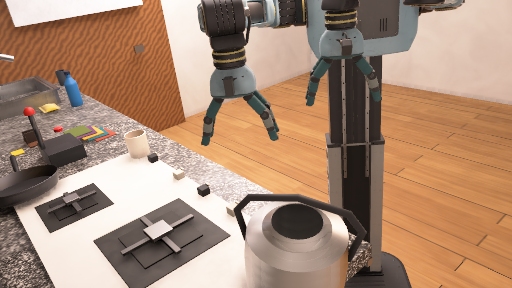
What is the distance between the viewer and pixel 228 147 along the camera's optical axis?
3.70 m

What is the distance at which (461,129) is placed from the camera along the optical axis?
11.408ft

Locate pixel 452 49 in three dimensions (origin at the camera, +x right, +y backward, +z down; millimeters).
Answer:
(2034, -4064, -978)

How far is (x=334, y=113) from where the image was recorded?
144.1 centimetres

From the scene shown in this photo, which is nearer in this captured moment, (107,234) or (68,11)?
(107,234)

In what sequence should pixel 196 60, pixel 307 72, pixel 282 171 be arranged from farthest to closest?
pixel 307 72 → pixel 196 60 → pixel 282 171

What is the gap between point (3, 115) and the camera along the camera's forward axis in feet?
7.45

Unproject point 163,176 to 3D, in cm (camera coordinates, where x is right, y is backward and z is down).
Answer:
(-33.0, -140.1, 11.6)

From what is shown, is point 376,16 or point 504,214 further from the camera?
point 504,214

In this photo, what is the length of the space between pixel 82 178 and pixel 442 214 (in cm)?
209.1

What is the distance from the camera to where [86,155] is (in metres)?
1.66

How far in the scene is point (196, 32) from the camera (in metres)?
4.35

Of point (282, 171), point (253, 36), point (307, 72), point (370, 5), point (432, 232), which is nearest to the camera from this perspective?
point (370, 5)

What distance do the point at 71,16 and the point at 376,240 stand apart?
3057mm

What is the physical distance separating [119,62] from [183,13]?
0.91 meters

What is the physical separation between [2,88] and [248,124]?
2.22 metres

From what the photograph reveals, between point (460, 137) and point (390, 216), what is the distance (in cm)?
133.0

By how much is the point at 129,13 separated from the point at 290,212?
3.37m

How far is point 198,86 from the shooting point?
14.937 feet

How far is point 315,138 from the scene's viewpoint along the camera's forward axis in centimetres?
365.5

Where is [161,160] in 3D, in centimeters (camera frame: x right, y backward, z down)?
(-37.3, -155.2, 6.5)

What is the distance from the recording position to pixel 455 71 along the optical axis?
4.12 metres

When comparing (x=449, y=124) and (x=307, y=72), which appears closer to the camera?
(x=449, y=124)
